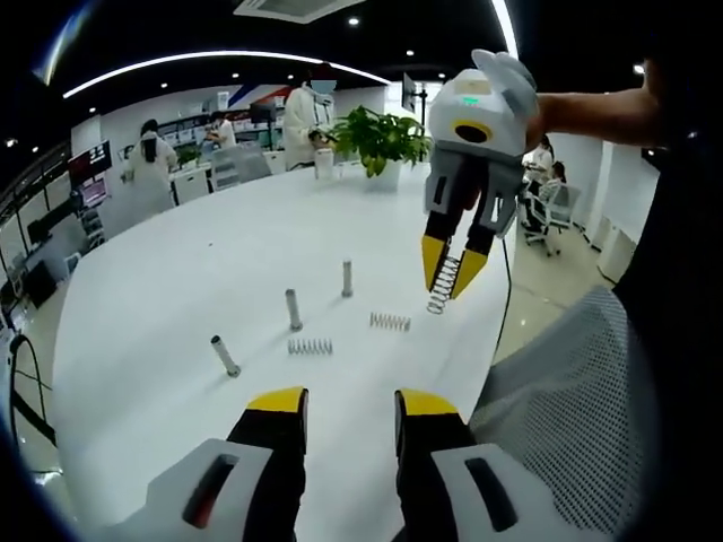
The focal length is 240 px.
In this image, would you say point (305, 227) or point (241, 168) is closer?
point (305, 227)

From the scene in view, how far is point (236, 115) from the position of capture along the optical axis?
397.4cm

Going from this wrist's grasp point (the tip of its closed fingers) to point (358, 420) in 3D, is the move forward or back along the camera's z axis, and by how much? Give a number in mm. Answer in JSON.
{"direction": "forward", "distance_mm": 85}

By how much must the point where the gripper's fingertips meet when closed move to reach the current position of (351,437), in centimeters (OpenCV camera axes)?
(-0.7, 8.4, 7.0)

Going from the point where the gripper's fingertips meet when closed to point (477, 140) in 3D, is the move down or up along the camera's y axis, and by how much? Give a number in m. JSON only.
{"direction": "up", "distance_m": 0.158}

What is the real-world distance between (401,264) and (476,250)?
0.25 m

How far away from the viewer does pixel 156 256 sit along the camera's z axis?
450 mm

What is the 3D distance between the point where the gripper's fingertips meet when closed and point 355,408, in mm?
116

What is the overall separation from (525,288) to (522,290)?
0.08m

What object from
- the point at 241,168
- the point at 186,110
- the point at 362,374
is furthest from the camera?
the point at 186,110

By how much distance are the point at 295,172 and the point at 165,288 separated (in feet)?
3.62

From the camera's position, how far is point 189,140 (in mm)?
3557

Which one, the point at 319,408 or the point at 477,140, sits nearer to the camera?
the point at 477,140

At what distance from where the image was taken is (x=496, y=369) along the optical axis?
237 millimetres

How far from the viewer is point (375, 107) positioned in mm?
4793

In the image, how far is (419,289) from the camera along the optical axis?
0.37 meters

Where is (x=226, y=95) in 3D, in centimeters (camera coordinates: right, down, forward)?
(-296.8, -429.2, 362.7)

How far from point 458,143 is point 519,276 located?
2.31 meters

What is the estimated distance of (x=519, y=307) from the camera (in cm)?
156.1

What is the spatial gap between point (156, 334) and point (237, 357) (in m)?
0.16

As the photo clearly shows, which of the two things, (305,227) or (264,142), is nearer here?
(305,227)

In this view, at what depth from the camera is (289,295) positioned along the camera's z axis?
262 mm

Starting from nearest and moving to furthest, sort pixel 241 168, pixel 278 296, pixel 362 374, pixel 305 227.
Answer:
pixel 362 374 → pixel 278 296 → pixel 305 227 → pixel 241 168

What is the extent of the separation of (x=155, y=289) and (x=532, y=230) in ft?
12.56

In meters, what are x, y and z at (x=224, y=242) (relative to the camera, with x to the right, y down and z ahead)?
(-0.310, -0.094, 0.500)

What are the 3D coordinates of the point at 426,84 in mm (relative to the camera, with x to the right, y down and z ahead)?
(1704, -4759, 4096)

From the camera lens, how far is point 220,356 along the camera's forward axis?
206mm
